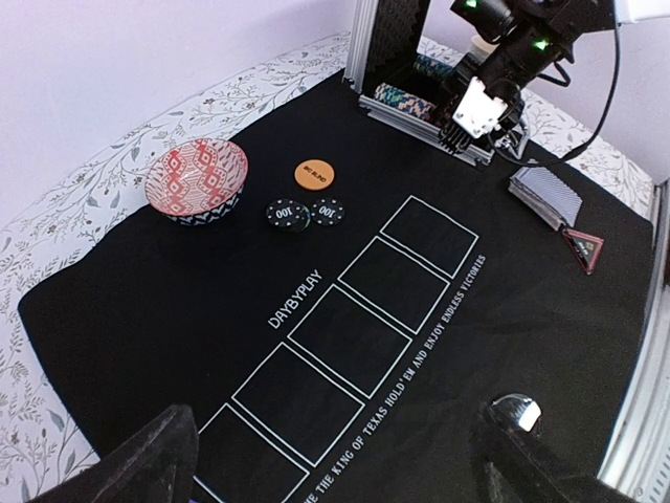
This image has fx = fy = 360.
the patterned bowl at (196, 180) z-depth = 41 centimeters.
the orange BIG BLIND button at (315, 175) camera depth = 43 centimeters.
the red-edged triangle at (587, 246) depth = 39 centimeters.
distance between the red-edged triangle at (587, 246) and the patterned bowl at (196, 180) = 51 centimeters.
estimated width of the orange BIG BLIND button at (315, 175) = 5 centimeters.
